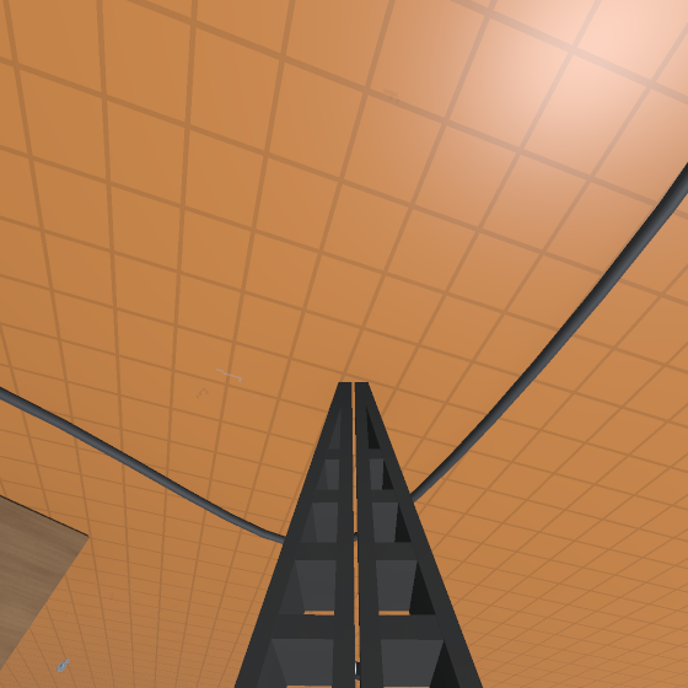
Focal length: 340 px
**Estimate the extra distance from the camera to pixel x=505, y=656 compared with pixel x=152, y=558. Give it in centimeters.**
4.5 centimetres.

**Which has more distance from the camera: pixel x=69, y=630 or pixel x=170, y=672?**
Pixel x=170, y=672.

**Pixel x=57, y=499 to pixel x=510, y=54, how far (centimeters)?**
22.1 centimetres.

**Relative to the camera, is pixel x=57, y=499 nearer than pixel x=113, y=681? True or false?**
True.

**Give me the direct distance from pixel x=505, y=656 to pixel x=152, y=558. Give it in centimeters.**
22.7 centimetres.

**Report the depth value at pixel x=510, y=54. Give it in centimeters.**
6.6 centimetres.

**I need the actual distance from pixel x=113, y=681 to pixel x=170, y=672, not the on-screen one. Give it in centimeters.**
6.8 centimetres.

